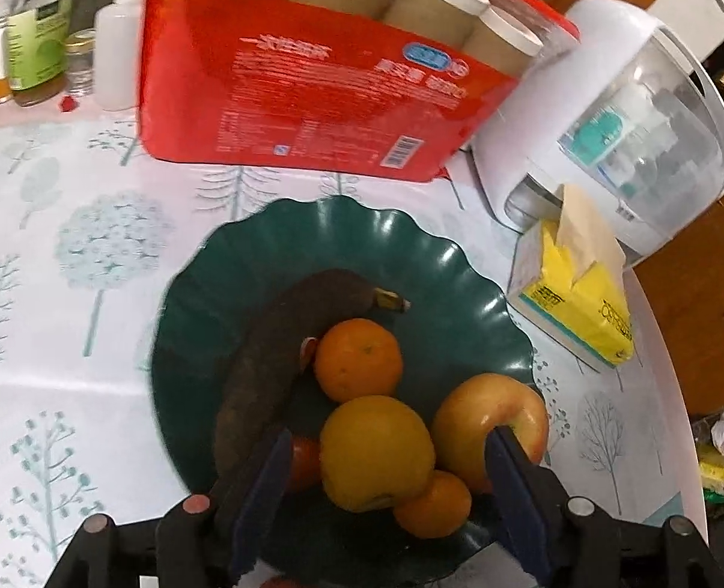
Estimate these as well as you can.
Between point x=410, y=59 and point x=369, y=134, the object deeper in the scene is point x=369, y=134.
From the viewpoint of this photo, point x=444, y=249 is 0.28 m away.
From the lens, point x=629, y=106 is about 0.30 m away.
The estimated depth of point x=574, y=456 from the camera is 0.25 m.
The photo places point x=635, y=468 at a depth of 0.27 m.
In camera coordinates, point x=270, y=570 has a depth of 0.14 m.
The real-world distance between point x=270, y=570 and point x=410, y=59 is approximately 0.31 m.
